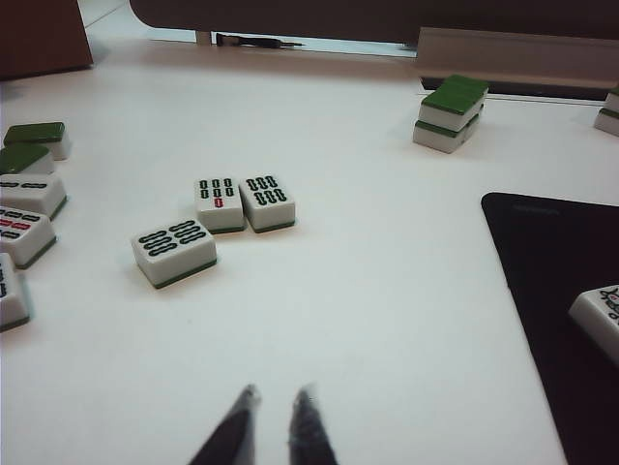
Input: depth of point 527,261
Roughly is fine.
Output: ~31 centimetres
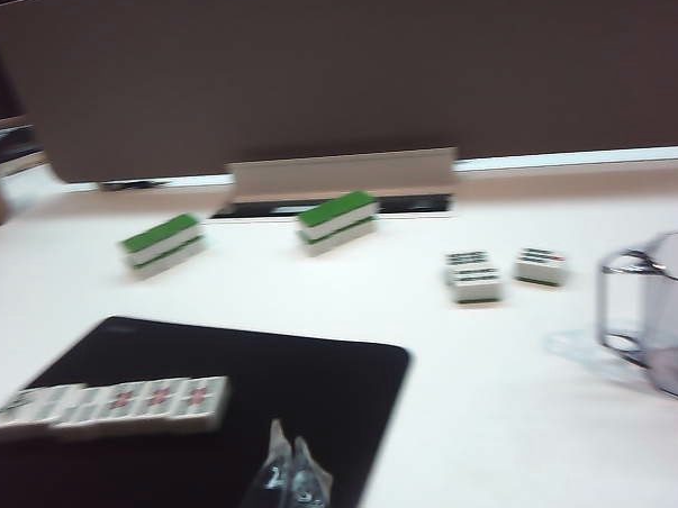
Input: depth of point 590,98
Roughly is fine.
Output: ~67 centimetres
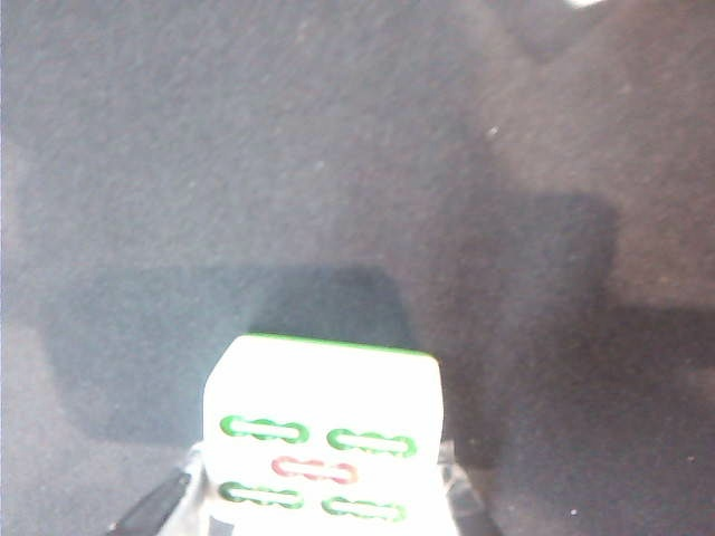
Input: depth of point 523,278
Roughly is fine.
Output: ~10 centimetres
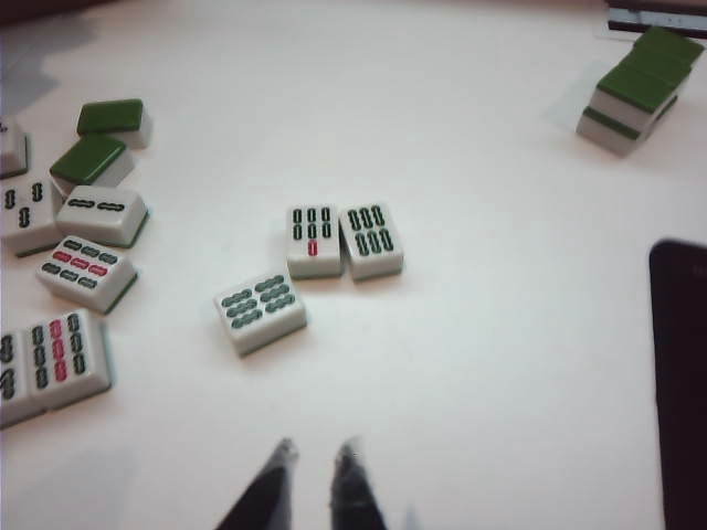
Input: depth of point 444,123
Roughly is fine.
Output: ~40 centimetres
